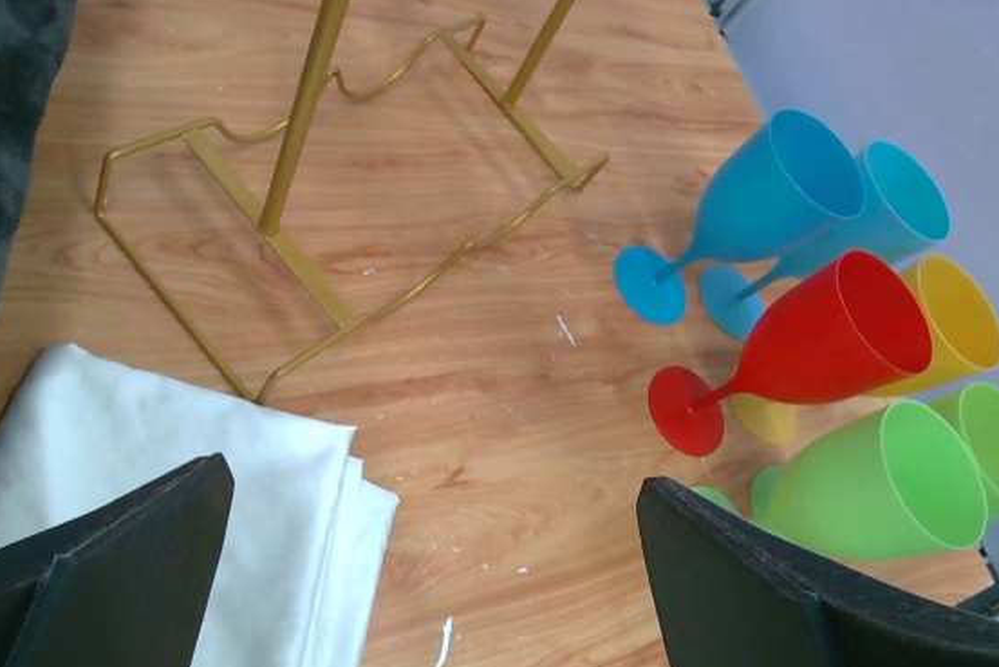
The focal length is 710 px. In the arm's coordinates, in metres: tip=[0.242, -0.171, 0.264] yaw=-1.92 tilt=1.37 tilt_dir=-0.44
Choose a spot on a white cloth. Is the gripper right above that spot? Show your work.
White cloth: at (93, 427)
Spot straight below the gripper: (240, 633)
Error right in the picture ≈ -0.087 m
Error up in the picture ≈ 0.092 m
Picture right, in the arm's axes = (cos(yaw), sin(yaw)) = (cos(-1.92), sin(-1.92)) = (-0.342, -0.940)
Picture up, in the arm's axes = (-sin(yaw), cos(yaw)) = (0.940, -0.342)
Move = error right · picture right + error up · picture up = -0.087 · (-0.342, -0.940) + 0.092 · (0.940, -0.342) = (0.116, 0.050) m
Target = tip + move = (0.242, -0.171) + (0.116, 0.050) = (0.358, -0.121) m
Distance to move = √(0.116² + 0.050²) = 0.126 m
Lined up (within 0.02 m)? 0.126 ≥ 0.02, so no
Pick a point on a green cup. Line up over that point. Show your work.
Green cup: at (887, 488)
Spot straight below the gripper: (240, 633)
Error right in the picture ≈ 0.291 m
Error up in the picture ≈ 0.075 m
Picture right, in the arm's axes = (cos(yaw), sin(yaw)) = (cos(-1.92), sin(-1.92)) = (-0.342, -0.940)
Picture up, in the arm's axes = (-sin(yaw), cos(yaw)) = (0.940, -0.342)
Move = error right · picture right + error up · picture up = 0.291 · (-0.342, -0.940) + 0.075 · (0.940, -0.342) = (-0.029, -0.299) m
Target = tip + move = (0.242, -0.171) + (-0.029, -0.299) = (0.213, -0.470) m
Distance to move = √((-0.029)² + (-0.299)²) = 0.300 m
Lined up to begin with (within 0.02 m)? 0.300 ≥ 0.02, so no
